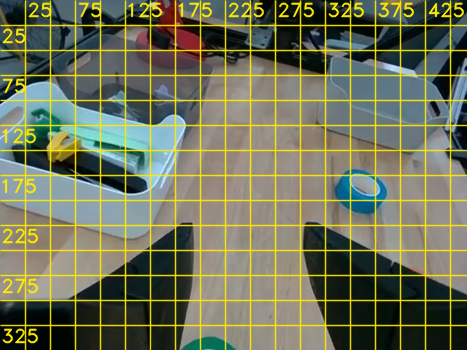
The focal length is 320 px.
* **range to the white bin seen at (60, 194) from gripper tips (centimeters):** 24.9
